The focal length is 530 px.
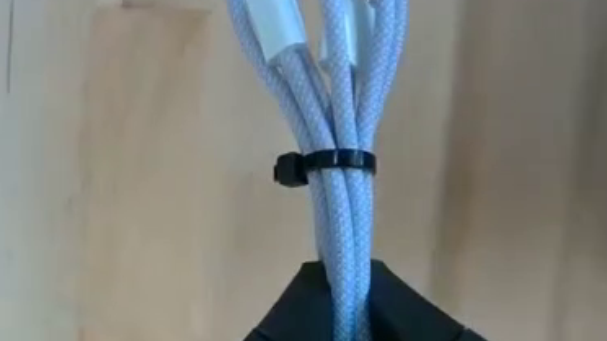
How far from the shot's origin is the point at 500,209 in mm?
181

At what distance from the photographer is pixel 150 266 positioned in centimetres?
20.0

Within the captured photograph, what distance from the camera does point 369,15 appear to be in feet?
0.327

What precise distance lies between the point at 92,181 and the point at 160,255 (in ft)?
0.126

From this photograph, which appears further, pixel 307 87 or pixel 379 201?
pixel 379 201

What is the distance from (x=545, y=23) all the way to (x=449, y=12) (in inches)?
1.23

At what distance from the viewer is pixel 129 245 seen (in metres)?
0.201

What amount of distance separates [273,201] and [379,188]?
0.038m

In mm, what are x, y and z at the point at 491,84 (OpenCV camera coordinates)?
(63, -29, 180)

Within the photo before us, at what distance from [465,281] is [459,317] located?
1.3 centimetres

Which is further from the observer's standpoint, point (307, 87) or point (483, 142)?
point (483, 142)

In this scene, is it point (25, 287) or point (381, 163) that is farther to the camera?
point (25, 287)

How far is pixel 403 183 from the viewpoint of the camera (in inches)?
7.30

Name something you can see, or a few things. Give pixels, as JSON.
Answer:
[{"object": "black tie", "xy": [340, 160]}, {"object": "white braided USB cable", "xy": [330, 74]}]

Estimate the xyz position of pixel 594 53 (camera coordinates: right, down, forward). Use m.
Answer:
(0.095, -0.038, 0.175)

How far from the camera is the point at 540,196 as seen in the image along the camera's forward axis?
0.588ft

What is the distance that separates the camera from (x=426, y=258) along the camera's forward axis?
18.6 cm

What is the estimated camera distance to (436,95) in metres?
0.183
